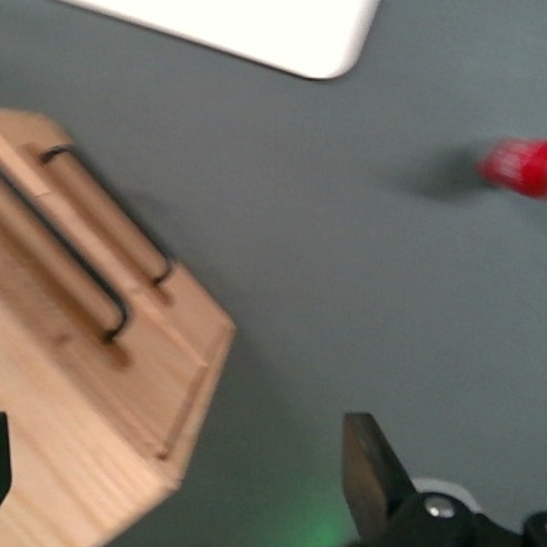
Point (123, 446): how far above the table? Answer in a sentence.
Its height is 0.342 m.

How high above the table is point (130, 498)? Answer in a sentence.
Its height is 0.343 m.

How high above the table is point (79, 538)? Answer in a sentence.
Its height is 0.342 m.

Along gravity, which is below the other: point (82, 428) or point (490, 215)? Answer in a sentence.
It's point (490, 215).

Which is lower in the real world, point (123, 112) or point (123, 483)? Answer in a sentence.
Point (123, 112) is lower.

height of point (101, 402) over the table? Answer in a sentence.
It's 0.332 m up.

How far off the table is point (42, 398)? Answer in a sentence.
Its height is 0.341 m.

